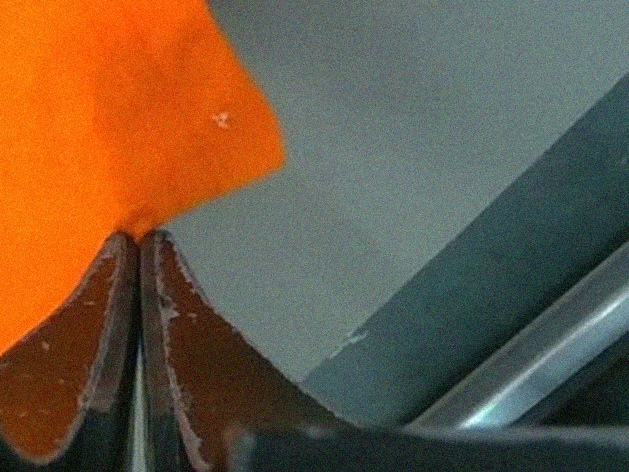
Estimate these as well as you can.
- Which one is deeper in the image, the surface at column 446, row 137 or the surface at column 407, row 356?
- The surface at column 407, row 356
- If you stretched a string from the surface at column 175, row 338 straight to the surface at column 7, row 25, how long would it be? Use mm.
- 167 mm
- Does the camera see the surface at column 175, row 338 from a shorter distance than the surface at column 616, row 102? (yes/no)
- Yes
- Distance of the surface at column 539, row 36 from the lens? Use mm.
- 220 mm
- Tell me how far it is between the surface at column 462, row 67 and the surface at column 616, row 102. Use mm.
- 39 mm
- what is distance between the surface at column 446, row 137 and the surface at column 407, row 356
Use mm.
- 73 mm
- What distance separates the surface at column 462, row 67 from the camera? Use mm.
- 226 mm
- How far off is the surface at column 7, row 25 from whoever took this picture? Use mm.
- 229 mm
